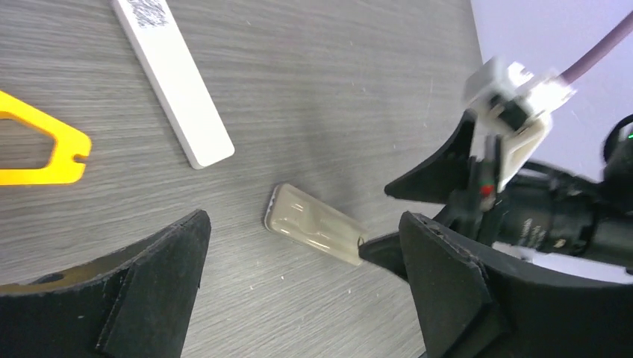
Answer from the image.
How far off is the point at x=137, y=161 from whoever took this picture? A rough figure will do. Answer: 253 millimeters
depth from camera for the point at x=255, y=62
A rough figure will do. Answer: 334 millimeters
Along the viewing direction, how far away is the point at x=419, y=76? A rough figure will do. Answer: 532 millimeters
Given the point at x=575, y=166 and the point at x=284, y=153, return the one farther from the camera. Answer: the point at x=575, y=166
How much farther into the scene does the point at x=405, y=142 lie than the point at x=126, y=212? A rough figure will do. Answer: 241 millimeters
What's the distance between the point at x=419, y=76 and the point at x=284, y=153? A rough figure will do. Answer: 313 millimeters
